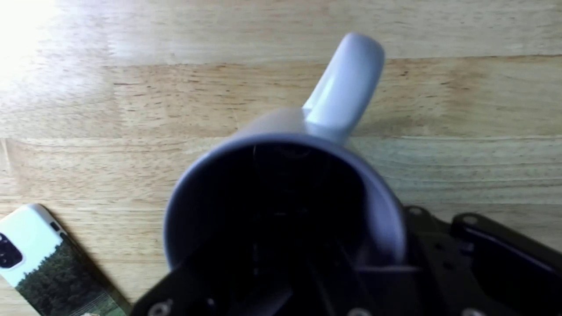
camera to the spot at pixel <124, 70> distance pls
Measure in inches. 8.9 inches
camera to the spot at pixel <138, 116> distance pls
Measure in inches. 9.3 inches
camera to the spot at pixel <416, 168> distance pls
Measure in inches. 9.1 inches
camera to the spot at pixel <367, 27> distance pls
Measure in inches. 8.1 inches
camera to the spot at pixel <526, 85> distance pls
Measure in inches. 8.1 inches
camera to the spot at pixel <140, 271> distance pls
Measure in inches. 11.0 inches
